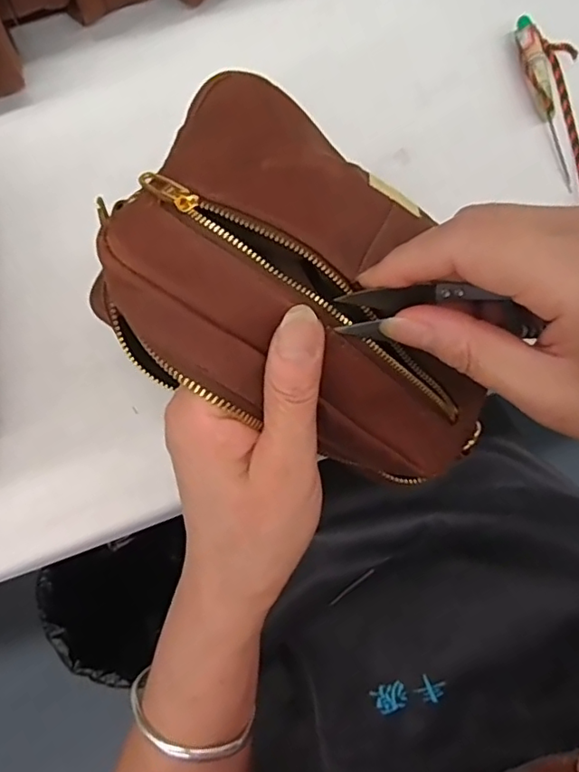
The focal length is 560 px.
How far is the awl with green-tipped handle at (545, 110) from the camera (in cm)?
35.3
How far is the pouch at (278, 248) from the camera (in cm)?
24.7
